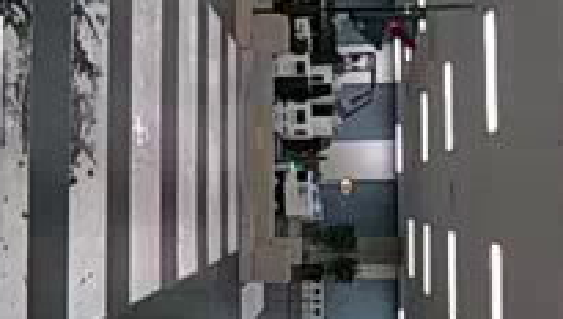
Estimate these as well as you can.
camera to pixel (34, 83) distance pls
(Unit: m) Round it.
approx. 2.10 m

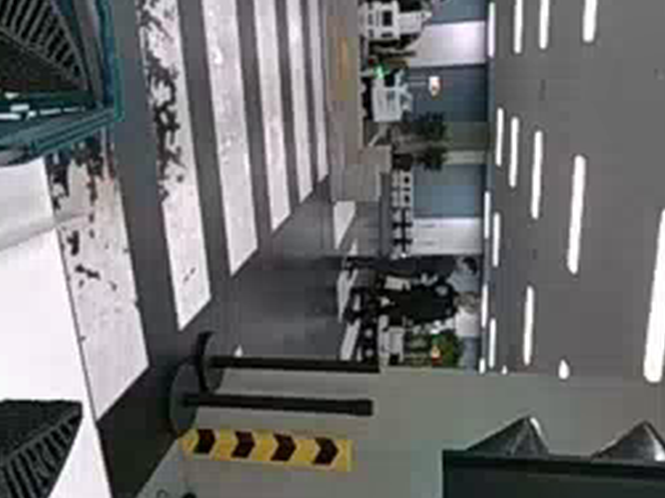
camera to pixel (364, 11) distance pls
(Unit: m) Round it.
approx. 8.33 m

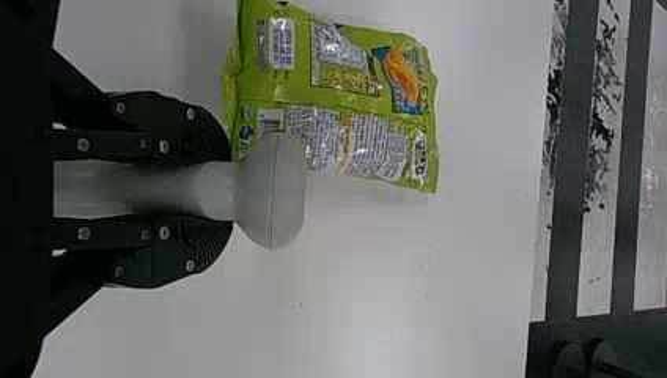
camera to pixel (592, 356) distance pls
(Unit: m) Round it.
approx. 2.03 m

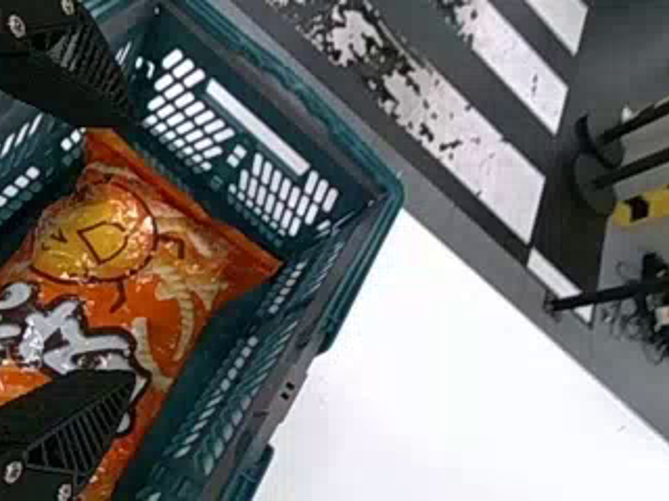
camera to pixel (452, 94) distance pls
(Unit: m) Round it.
approx. 1.92 m

